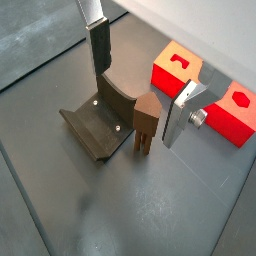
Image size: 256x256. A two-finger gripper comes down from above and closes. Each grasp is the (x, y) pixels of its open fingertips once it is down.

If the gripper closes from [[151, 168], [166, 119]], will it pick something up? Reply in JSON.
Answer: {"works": false, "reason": "slips"}

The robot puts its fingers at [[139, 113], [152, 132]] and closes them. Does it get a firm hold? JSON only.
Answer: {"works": false, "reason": "too_narrow"}

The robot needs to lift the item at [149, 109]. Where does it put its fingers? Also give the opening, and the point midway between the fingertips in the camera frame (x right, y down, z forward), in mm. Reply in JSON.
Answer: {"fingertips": [[128, 113], [164, 122]], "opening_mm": 63, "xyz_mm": [37, -13, 269]}

